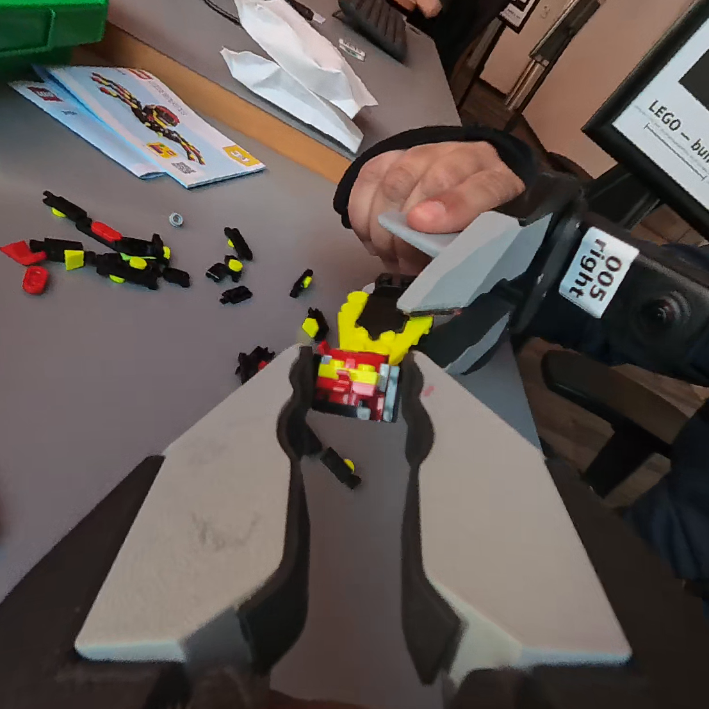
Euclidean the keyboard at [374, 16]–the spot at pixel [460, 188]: 38.2 in
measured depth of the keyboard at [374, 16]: 40.1 in
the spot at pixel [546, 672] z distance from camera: 2.3 in
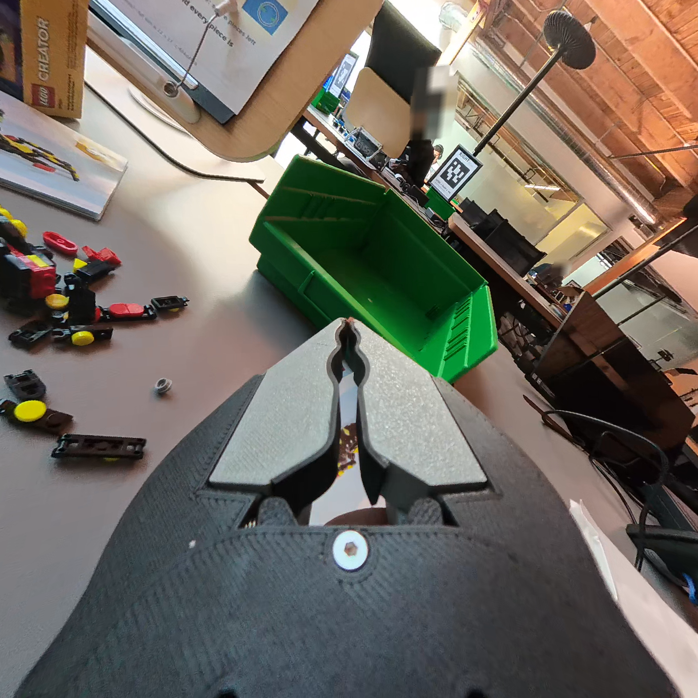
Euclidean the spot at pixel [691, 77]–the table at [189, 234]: 241.2 in
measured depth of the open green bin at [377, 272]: 19.0 in
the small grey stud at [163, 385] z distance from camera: 5.9 in
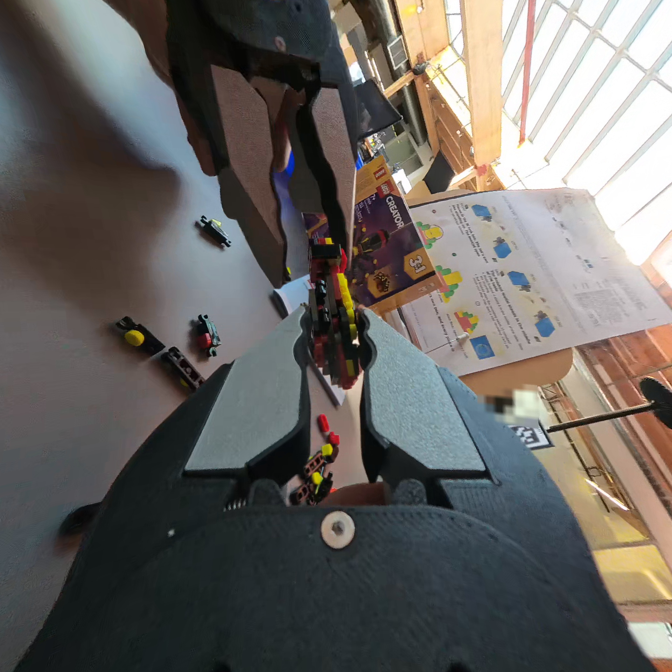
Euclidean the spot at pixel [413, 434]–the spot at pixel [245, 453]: 1.6 in
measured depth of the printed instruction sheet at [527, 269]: 16.8 in
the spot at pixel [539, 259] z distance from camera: 17.1 in
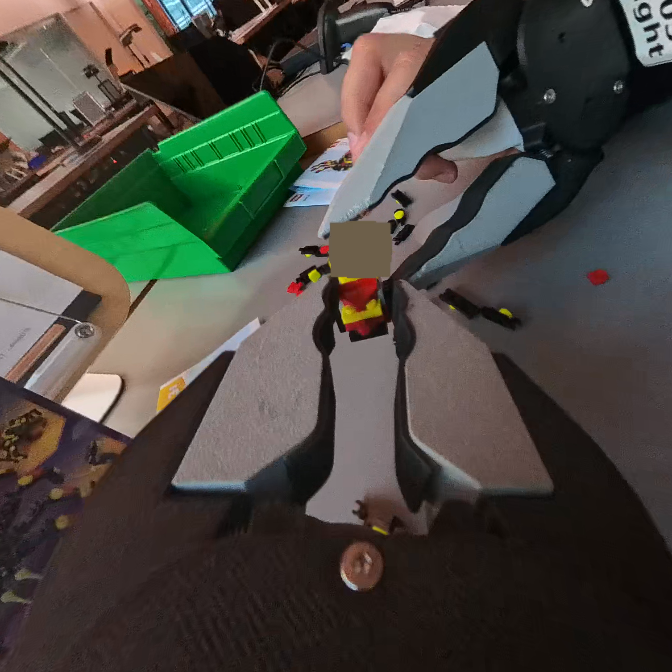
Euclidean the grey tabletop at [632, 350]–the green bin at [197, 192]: 24.9 in
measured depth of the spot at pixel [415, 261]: 6.2 in
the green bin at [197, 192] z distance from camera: 23.9 in
